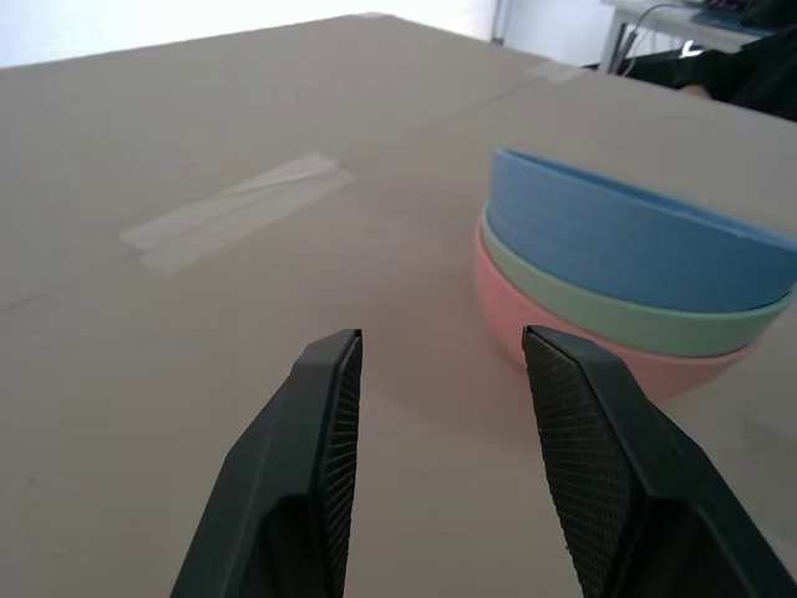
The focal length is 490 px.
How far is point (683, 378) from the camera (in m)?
0.204
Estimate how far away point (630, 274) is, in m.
0.179
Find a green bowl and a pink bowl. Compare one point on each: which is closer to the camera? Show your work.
Green bowl: at (623, 313), depth ≈ 18.7 cm
Pink bowl: at (507, 309), depth ≈ 22.5 cm
Depths: 18.7 < 22.5
Closer: green bowl
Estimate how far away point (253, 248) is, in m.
0.310
